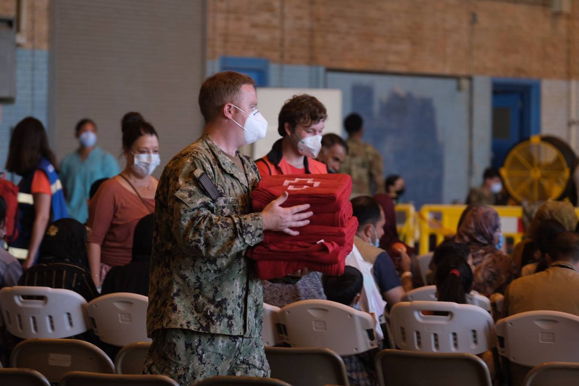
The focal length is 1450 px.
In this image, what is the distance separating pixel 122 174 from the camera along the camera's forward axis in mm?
8094

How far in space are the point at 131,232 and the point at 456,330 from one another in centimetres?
232

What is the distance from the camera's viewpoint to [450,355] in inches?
206

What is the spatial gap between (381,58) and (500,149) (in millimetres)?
3137

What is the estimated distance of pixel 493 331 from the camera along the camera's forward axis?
623 cm

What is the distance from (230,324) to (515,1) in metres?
18.4

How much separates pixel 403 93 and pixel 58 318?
1458cm

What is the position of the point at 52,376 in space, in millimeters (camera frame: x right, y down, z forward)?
(-962, 744, 5871)

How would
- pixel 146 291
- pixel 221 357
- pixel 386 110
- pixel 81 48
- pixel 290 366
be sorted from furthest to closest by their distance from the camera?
pixel 386 110, pixel 81 48, pixel 146 291, pixel 290 366, pixel 221 357

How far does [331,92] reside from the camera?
58.0 feet

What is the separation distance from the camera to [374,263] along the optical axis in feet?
24.0

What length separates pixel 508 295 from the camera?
265 inches

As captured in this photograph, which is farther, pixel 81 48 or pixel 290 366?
pixel 81 48

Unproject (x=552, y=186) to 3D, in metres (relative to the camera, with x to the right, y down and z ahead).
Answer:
(3.23, -0.08, 17.78)

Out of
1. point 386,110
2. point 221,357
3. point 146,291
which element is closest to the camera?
point 221,357

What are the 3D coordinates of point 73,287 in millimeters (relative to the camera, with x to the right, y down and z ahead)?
(-1032, 449, 6902)

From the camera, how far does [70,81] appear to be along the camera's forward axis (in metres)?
17.4

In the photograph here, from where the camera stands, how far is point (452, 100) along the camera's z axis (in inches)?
843

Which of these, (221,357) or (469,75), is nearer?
(221,357)

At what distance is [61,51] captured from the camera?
1733cm

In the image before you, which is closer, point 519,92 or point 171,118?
point 171,118

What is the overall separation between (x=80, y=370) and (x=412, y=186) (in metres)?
15.6

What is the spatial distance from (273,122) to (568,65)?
7.50m
